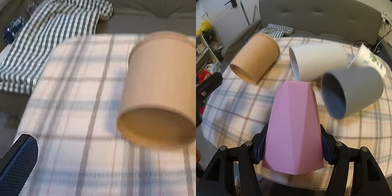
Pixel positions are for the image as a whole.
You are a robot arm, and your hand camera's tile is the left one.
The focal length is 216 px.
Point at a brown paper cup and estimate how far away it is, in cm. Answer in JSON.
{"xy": [163, 88], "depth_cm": 16.8}
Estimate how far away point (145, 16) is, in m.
0.892
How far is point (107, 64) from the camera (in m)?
0.312
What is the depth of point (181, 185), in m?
0.174
